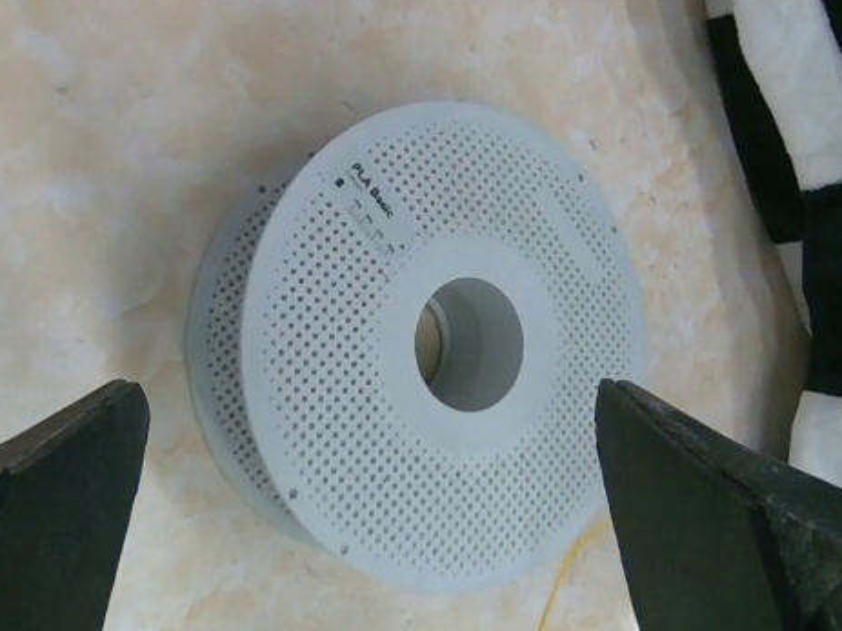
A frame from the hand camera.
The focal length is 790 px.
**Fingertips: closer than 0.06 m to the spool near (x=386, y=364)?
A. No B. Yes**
A

